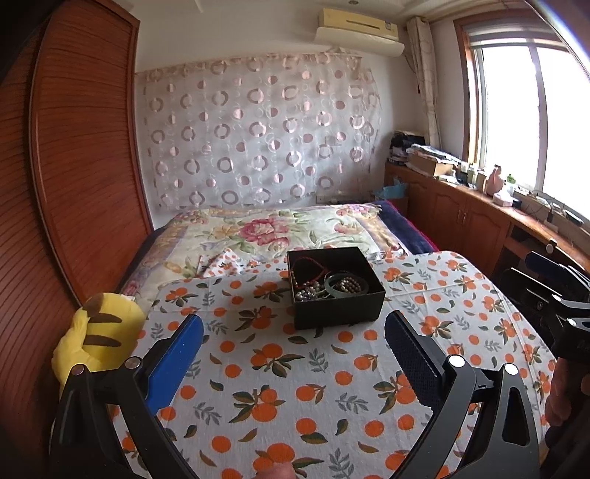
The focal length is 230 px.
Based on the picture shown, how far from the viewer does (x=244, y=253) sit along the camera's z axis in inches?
39.80

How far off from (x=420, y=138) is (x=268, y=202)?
1660 mm

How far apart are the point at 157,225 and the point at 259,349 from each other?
2.27 meters

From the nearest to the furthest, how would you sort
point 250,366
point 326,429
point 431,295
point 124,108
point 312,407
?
point 326,429
point 312,407
point 250,366
point 431,295
point 124,108

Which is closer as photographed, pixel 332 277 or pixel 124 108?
pixel 332 277

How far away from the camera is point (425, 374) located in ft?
0.21

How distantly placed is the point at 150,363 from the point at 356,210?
1.47 metres

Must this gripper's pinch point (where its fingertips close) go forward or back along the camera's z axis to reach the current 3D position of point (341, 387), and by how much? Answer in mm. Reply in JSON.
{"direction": "forward", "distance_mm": 95}

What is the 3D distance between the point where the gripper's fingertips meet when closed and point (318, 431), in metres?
0.16

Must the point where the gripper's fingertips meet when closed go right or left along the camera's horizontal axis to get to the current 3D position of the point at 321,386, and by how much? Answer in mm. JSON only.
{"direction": "right", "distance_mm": 31}

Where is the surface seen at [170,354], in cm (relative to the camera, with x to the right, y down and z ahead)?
(-4.9, 4.2, 7.4)

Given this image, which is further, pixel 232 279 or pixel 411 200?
pixel 411 200

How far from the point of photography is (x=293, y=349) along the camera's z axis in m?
0.28

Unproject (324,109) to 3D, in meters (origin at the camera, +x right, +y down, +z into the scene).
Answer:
(0.272, -1.295, 1.780)

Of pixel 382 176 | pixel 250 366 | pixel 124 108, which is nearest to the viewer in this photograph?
pixel 250 366

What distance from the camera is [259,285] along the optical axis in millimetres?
397

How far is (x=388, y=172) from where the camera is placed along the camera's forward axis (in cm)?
208.1

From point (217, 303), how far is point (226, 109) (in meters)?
1.93

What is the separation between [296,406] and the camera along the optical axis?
207 millimetres

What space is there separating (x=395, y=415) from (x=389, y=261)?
0.32 metres

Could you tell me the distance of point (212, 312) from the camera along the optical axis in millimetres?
338

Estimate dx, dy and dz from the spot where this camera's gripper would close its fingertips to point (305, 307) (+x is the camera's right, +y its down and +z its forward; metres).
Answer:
(0.014, 0.038, 0.152)

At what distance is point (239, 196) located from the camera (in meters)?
2.08

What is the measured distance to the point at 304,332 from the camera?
302mm

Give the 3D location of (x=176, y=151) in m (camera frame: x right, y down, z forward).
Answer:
(-1.100, -0.924, 1.753)

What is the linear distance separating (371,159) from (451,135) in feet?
2.88

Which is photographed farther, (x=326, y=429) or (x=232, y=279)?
(x=232, y=279)
